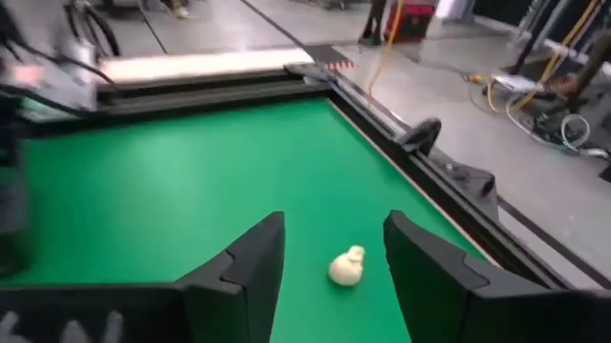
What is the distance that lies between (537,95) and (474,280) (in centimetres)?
291.5

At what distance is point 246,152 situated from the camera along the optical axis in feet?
1.111

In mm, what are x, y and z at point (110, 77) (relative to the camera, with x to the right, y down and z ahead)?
(-235, -113, 364)

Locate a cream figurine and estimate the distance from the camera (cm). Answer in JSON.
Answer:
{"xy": [347, 269], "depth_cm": 22.4}

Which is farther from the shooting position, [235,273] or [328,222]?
[328,222]

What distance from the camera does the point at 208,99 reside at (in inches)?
14.76

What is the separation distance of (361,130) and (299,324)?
0.871ft

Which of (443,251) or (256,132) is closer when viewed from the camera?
(443,251)

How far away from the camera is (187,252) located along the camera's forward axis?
23.3 centimetres

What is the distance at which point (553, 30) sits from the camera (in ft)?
8.030

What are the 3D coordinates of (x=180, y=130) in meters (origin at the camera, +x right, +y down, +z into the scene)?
(-0.146, -0.049, 0.353)

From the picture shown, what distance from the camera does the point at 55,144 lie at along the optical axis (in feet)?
1.005

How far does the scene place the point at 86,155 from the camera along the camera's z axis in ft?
0.987

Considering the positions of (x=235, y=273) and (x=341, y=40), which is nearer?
(x=235, y=273)

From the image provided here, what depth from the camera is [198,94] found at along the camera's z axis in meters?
0.384

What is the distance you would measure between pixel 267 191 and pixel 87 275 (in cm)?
15.2

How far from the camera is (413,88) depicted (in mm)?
2412

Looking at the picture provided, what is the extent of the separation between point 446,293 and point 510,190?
5.833 feet
